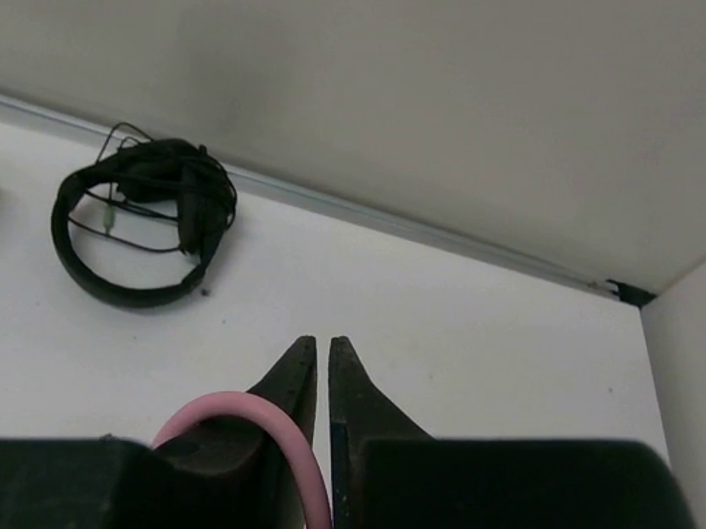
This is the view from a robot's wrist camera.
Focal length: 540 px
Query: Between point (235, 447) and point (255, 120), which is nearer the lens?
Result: Point (235, 447).
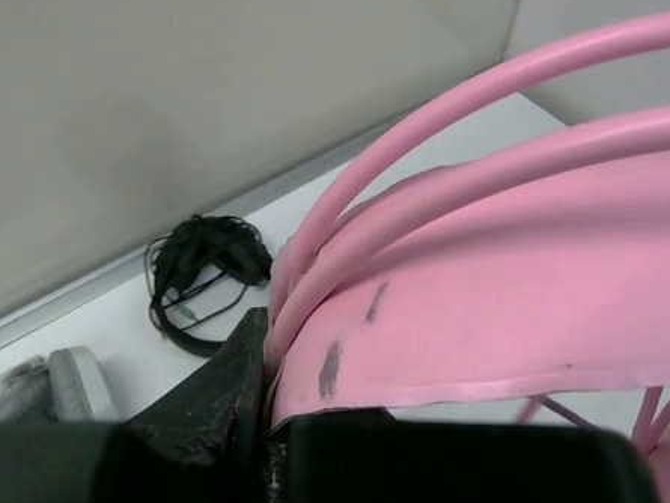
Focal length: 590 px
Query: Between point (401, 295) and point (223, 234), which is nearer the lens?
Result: Point (401, 295).
